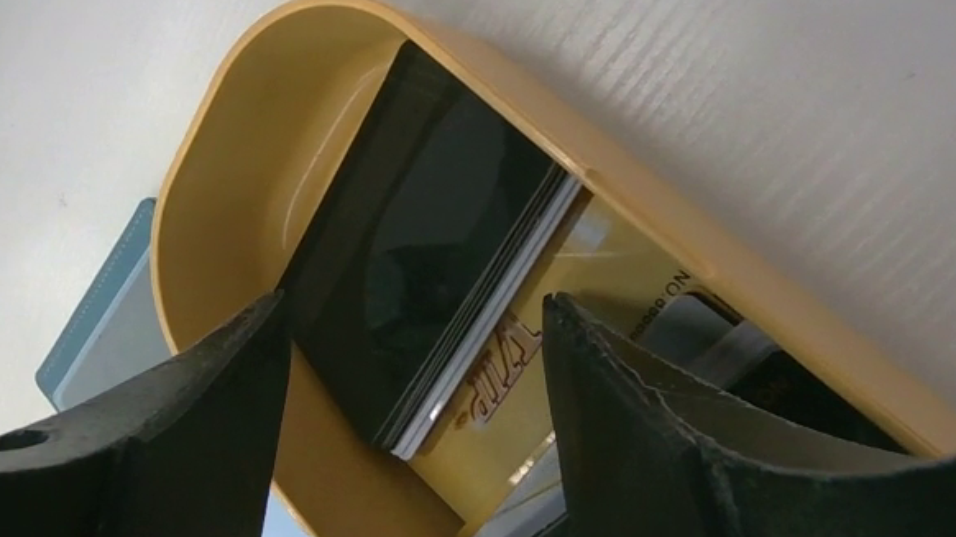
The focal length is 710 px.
The distance from the fingertips to the tan tray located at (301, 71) is 6 cm.
